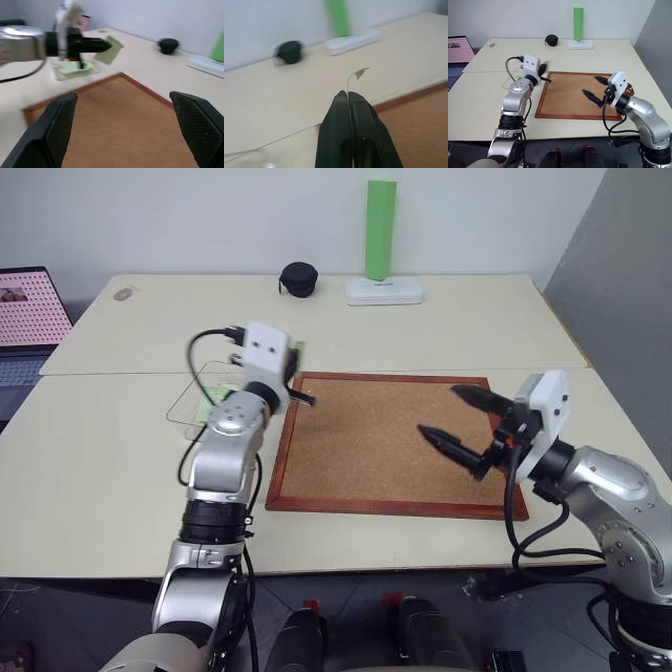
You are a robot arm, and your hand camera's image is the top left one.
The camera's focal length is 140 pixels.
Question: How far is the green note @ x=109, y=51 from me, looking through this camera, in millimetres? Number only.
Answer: 333

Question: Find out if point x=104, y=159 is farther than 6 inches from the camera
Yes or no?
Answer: yes

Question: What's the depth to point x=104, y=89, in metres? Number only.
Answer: 0.360

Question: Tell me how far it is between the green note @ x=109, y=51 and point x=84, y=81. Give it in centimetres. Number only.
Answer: 12.2

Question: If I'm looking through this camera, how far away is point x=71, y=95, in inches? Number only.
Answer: 3.6

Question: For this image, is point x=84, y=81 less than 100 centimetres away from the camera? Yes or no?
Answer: yes

